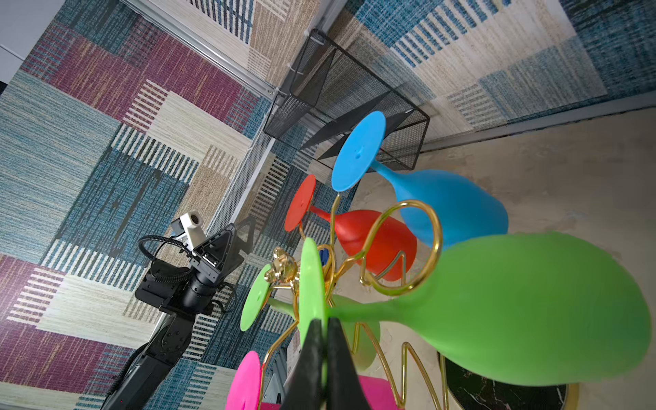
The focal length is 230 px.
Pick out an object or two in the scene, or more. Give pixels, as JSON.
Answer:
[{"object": "green wine glass", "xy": [514, 308]}, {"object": "gold ring", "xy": [408, 202]}]

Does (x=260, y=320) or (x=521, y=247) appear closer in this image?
(x=521, y=247)

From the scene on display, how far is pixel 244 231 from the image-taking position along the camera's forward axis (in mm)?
491

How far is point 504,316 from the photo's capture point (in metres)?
0.111

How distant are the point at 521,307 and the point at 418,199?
0.401 feet

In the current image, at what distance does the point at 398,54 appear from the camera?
44.2cm

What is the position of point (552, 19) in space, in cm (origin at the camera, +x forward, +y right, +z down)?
(29.4, 29.1, -21.9)

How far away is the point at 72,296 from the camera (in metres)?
0.615

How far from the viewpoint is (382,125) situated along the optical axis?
0.185 m

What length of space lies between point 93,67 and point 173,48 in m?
0.204

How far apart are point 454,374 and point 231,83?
86.9cm

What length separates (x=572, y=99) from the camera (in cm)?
36.5

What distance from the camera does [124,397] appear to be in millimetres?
386

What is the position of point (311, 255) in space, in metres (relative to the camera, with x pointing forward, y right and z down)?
(0.110, -0.006, 0.024)

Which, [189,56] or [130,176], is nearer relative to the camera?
[130,176]

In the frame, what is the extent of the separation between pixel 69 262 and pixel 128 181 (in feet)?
0.791

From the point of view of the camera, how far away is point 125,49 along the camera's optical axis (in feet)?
2.087

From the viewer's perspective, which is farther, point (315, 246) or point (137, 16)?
point (137, 16)
